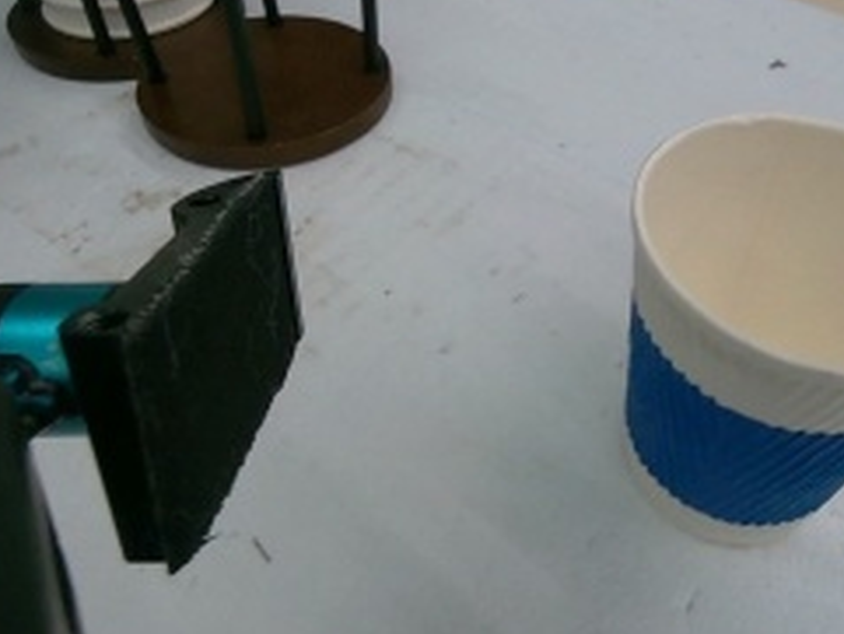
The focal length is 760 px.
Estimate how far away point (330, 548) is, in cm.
19.7
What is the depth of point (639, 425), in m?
0.190
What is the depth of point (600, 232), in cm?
28.6
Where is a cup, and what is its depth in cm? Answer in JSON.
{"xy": [768, 362], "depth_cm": 13.3}
